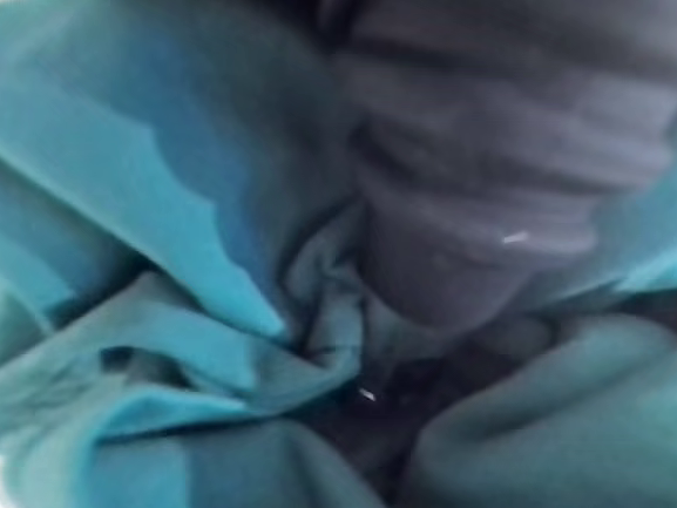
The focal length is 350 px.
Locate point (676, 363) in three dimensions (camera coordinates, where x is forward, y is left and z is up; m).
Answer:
(0.059, -0.058, -0.019)

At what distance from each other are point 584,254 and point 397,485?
0.178ft

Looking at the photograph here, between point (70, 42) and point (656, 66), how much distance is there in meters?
0.080

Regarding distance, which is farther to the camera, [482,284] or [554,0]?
[482,284]

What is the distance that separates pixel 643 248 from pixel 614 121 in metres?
0.030

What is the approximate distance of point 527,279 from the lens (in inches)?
2.50

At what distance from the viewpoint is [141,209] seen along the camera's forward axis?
5.8 centimetres

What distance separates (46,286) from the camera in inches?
2.31

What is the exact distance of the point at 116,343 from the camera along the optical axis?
0.193 ft

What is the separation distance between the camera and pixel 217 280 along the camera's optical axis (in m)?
0.061

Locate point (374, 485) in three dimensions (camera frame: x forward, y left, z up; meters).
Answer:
(0.063, -0.007, -0.043)

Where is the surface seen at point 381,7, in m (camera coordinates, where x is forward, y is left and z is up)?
(0.049, -0.006, 0.033)

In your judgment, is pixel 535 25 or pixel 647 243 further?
pixel 647 243

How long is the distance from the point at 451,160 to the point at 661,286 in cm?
5.8

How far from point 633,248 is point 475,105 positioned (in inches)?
1.68

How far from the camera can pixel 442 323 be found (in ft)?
0.221

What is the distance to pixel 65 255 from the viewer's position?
0.060m

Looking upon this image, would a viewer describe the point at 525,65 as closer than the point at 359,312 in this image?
Yes

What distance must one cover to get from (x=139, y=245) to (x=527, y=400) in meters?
0.072

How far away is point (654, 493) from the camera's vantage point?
0.165 feet

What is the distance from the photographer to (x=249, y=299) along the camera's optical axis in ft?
0.207
